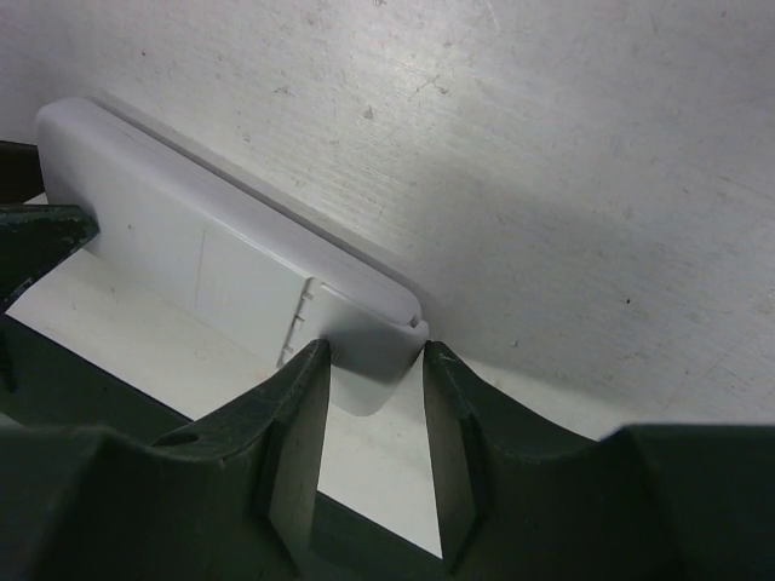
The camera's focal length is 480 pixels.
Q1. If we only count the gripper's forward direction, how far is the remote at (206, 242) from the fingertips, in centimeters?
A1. around 2.0 cm

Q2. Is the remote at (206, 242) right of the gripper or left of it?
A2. left

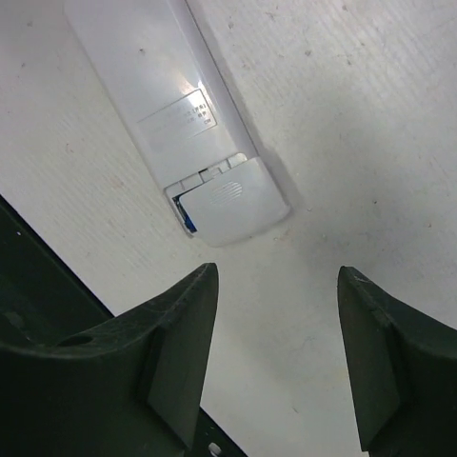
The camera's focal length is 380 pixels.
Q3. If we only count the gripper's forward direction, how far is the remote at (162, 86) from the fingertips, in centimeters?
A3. around 8.2 cm

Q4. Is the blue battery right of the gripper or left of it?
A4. left

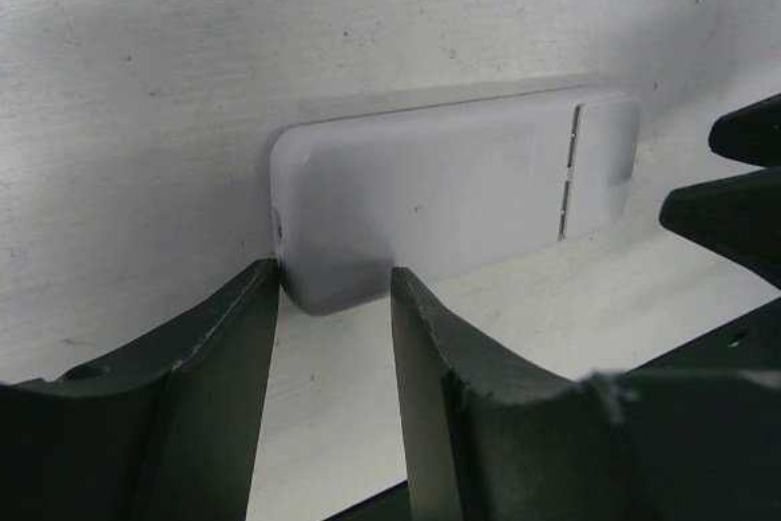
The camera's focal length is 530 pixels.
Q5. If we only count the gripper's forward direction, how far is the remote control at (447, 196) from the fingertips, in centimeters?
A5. around 2.2 cm

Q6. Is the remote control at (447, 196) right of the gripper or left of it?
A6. right

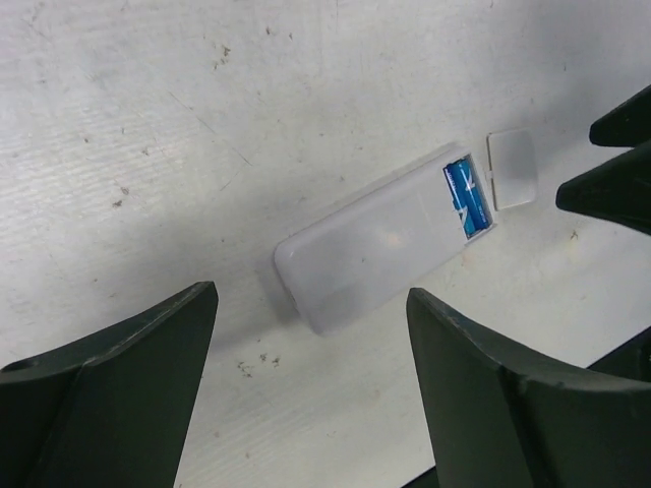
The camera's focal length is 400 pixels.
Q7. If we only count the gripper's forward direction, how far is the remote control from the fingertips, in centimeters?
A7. around 5.1 cm

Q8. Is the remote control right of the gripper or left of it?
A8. right

